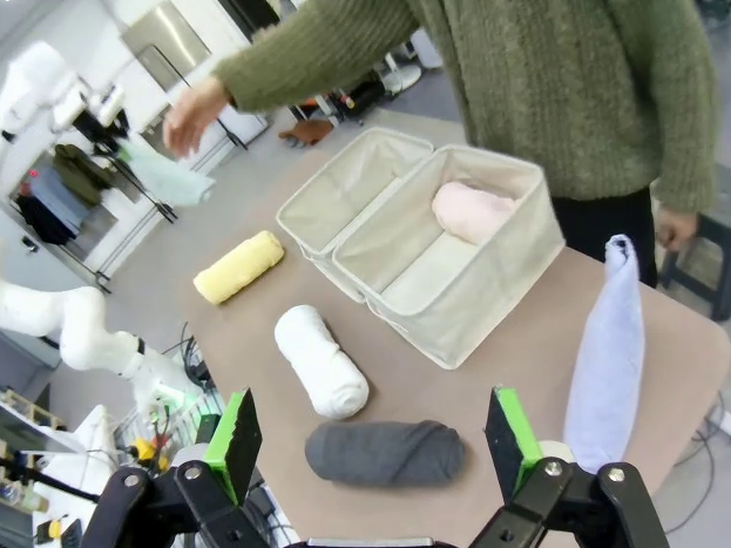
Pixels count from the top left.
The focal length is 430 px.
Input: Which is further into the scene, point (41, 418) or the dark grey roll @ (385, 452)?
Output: That would be point (41, 418).
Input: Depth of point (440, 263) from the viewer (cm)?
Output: Around 71.8 cm.
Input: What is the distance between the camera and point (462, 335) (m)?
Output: That's 0.559 m.
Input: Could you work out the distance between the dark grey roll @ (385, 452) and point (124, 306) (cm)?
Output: 369.4 cm or so.
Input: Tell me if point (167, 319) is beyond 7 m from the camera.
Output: No.
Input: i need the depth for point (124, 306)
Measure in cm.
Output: Roughly 344.8 cm from the viewpoint.
